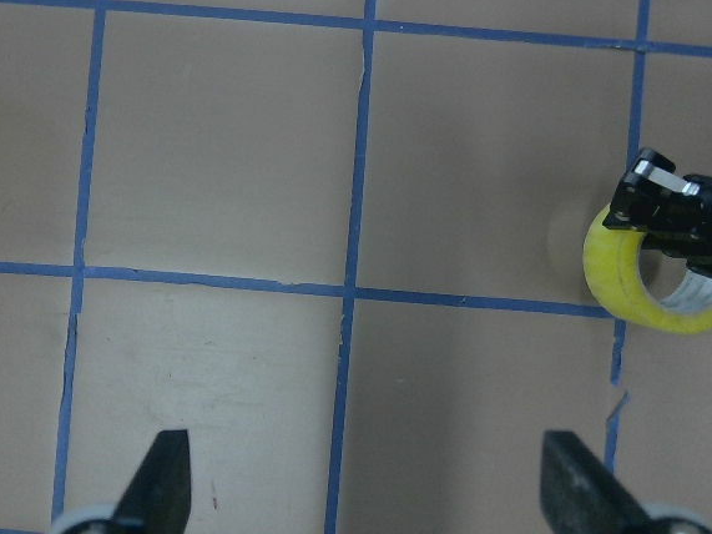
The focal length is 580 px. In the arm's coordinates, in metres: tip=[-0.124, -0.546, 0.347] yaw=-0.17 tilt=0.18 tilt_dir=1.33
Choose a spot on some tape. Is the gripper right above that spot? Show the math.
Tape: pixel (610, 256)
Going straight down, the gripper lands at: (330, 327)
Error right in the picture ≈ 0.214 m
Error up in the picture ≈ 0.056 m
Picture right, in the arm's axes = (cos(yaw), sin(yaw)) = (cos(-0.17), sin(-0.17)) = (0.986, -0.169)
Picture up, in the arm's axes = (-sin(yaw), cos(yaw)) = (0.169, 0.986)
Move = error right × picture right + error up × picture up = 0.214 × (0.986, -0.169) + 0.056 × (0.169, 0.986) = (0.220, 0.019) m
New position = tip + move = (-0.124, -0.546) + (0.220, 0.019) = (0.096, -0.527) m
Distance to move = √(0.220² + 0.019²) = 0.221 m
Lined up (within 0.02 m)? 0.221 ≥ 0.02, so no
